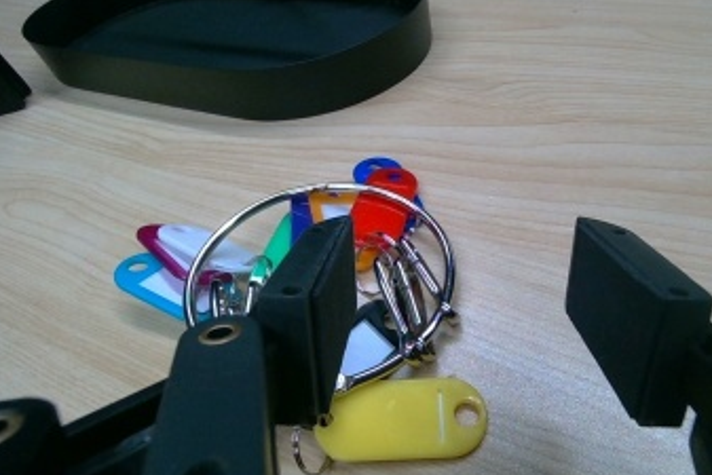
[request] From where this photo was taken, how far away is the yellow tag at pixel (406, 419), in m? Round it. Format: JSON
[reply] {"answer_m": 0.13}
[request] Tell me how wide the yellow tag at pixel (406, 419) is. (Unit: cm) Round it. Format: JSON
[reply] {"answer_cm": 2}
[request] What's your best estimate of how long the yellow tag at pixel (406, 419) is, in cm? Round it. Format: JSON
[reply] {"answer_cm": 4}
